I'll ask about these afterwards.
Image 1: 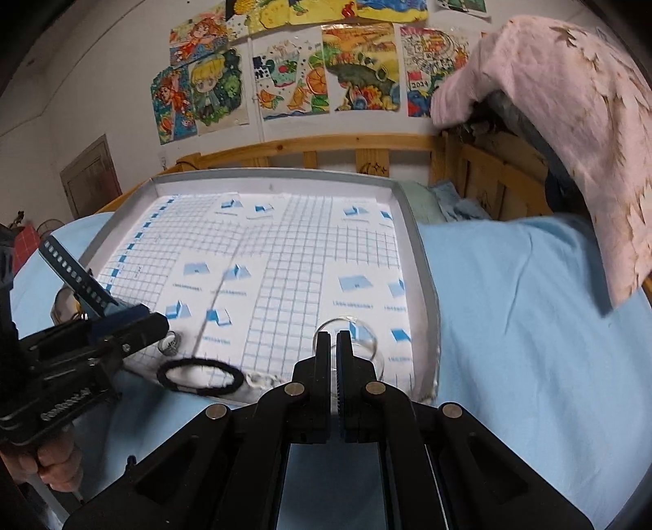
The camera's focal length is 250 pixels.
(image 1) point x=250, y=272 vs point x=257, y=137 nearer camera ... point x=250, y=272
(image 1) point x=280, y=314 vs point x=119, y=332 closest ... point x=119, y=332
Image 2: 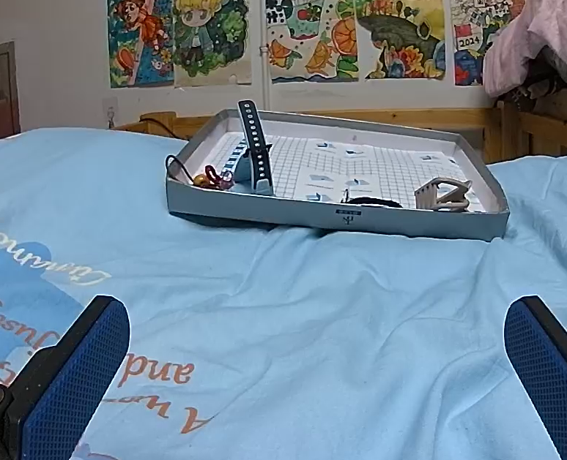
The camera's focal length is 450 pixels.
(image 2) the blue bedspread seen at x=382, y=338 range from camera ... 0.271 m
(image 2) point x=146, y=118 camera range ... 1.299 m
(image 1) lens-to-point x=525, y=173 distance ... 0.361 m
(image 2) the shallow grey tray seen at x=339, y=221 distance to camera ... 0.424 m
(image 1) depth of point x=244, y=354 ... 0.162 m
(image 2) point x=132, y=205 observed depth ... 0.447 m
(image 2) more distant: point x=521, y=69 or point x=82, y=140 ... point x=521, y=69
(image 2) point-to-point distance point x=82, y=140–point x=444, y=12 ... 1.050 m
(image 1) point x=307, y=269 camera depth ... 0.214 m
